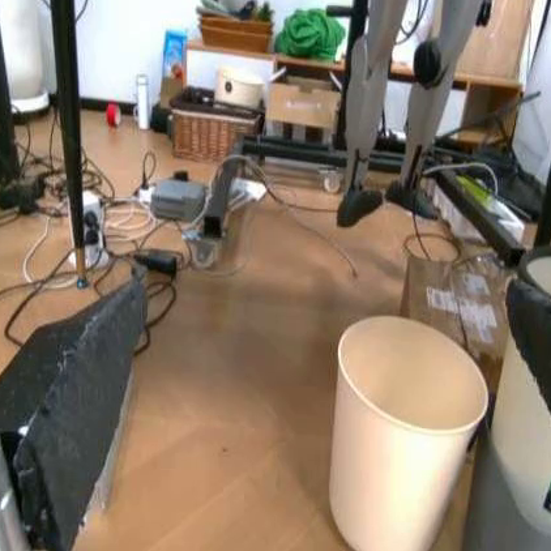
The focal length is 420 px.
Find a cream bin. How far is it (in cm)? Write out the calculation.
Pixel: (402, 431)
Endpoints: (332, 437), (468, 446)
Apparent size = sqrt((468 - 332)^2 + (446 - 437)^2) = 136 px
Physical size ≈ 19.6 cm
Depth = focal length * physical size / apparent size = 420 * 19.6 / 136 = 60.5 cm
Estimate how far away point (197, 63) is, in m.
2.241
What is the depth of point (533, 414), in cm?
48.6
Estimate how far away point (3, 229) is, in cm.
140.5
